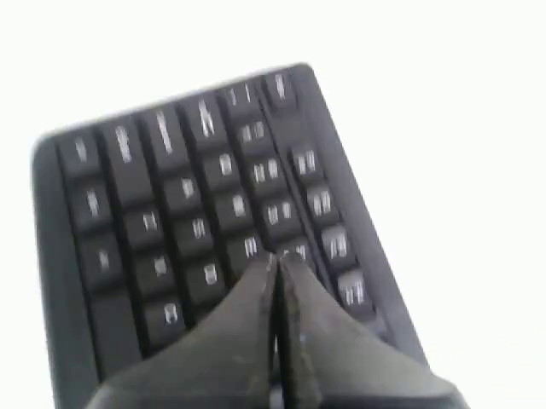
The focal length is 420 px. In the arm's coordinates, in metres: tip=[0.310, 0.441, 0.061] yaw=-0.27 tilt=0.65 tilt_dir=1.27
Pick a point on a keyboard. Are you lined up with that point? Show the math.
Keyboard: pixel (159, 198)
Going straight down, the gripper lands at: (267, 307)
Error right in the image ≈ -0.048 m
Error up in the image ≈ 0.045 m
Image right, in the arm's axes = (cos(yaw), sin(yaw)) = (cos(-0.27), sin(-0.27)) = (0.964, -0.267)
Image up, in the arm's axes = (-sin(yaw), cos(yaw)) = (0.267, 0.964)
Move = error right · image right + error up · image up = -0.048 · (0.964, -0.267) + 0.045 · (0.267, 0.964) = (-0.034, 0.056) m
New position = tip + move = (0.310, 0.441) + (-0.034, 0.056) = (0.276, 0.497) m
Distance to move = √((-0.034)² + 0.056²) = 0.066 m
Lined up (within 0.02 m)? 0.066 ≥ 0.02, so no
